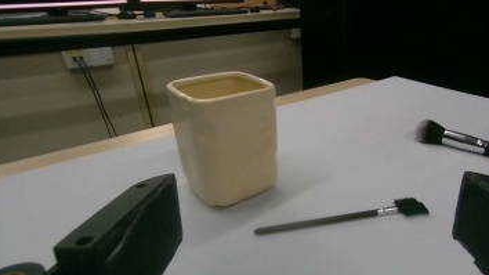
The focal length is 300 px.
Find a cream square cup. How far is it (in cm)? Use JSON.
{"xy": [223, 137], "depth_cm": 24.8}
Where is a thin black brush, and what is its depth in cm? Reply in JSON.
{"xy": [340, 219], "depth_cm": 27.4}
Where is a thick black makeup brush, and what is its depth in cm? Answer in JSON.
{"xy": [488, 145], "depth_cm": 36.9}
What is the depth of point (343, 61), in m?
1.530
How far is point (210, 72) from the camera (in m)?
1.566
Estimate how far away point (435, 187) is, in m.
0.318
